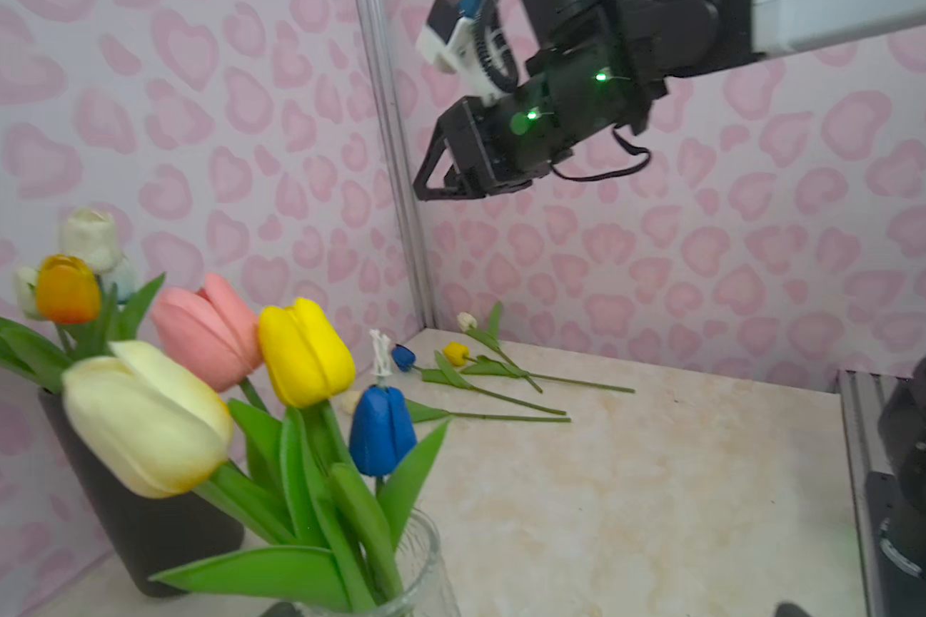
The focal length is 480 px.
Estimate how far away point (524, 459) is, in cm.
59.1
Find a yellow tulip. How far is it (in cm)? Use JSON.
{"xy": [307, 358], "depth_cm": 20.1}
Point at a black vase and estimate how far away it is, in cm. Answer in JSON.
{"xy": [150, 542], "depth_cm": 43.2}
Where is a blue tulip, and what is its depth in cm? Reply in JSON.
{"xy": [383, 438], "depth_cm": 23.3}
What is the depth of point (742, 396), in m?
0.66
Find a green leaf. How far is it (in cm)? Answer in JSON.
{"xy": [269, 572], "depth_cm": 17.4}
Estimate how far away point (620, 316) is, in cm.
82.1
